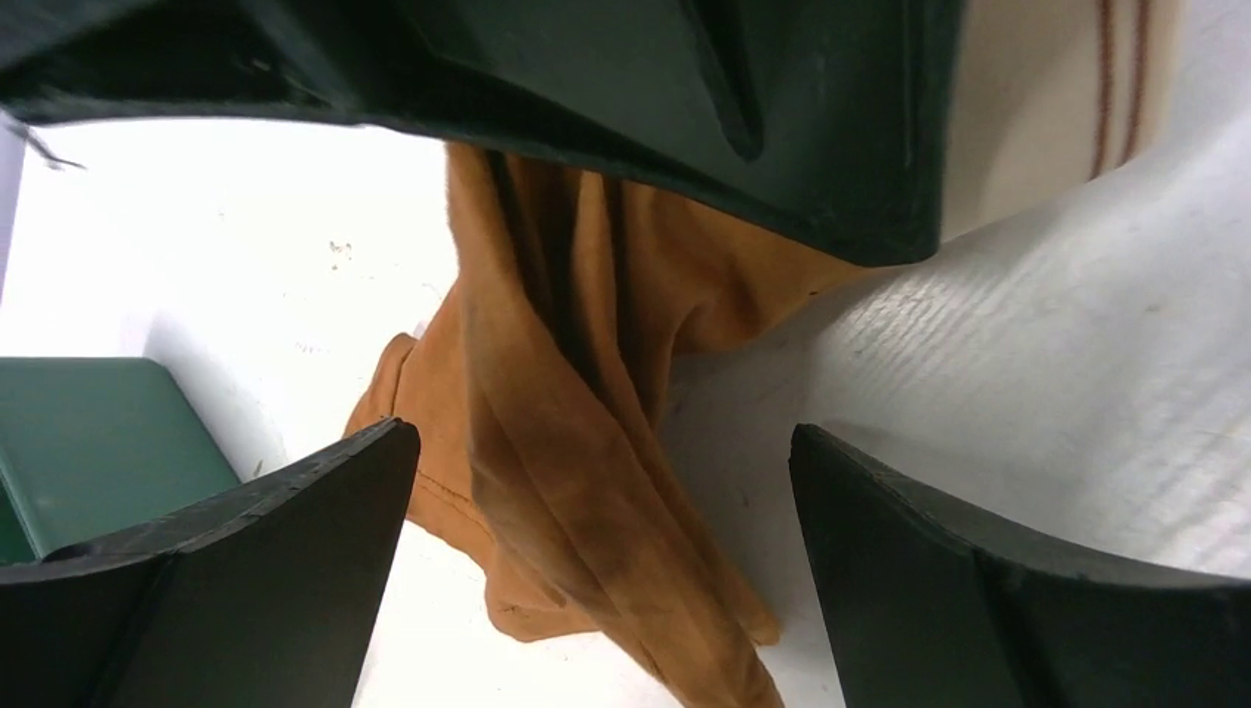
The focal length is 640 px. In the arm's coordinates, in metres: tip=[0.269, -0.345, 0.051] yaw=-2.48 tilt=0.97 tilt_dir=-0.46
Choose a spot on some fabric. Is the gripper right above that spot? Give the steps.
Fabric: at (618, 279)
Where the gripper would land: (674, 417)
Error right in the image ≈ 0.024 m, after correcting for the viewing angle (in raw pixels, the point is left of the landing spot)
Error up in the image ≈ 0.032 m
Image right, in the arm's axes = (cos(yaw), sin(yaw)) = (cos(-2.48), sin(-2.48)) = (-0.789, -0.614)
Image up, in the arm's axes = (-sin(yaw), cos(yaw)) = (0.614, -0.789)
Move = error right × image right + error up × image up = 0.024 × (-0.789, -0.614) + 0.032 × (0.614, -0.789) = (0.001, -0.040) m
New position = tip + move = (0.269, -0.345) + (0.001, -0.040) = (0.270, -0.385) m
Distance to move = √(0.001² + (-0.040)²) = 0.040 m
Lined up (within 0.02 m)? 0.040 ≥ 0.02, so no
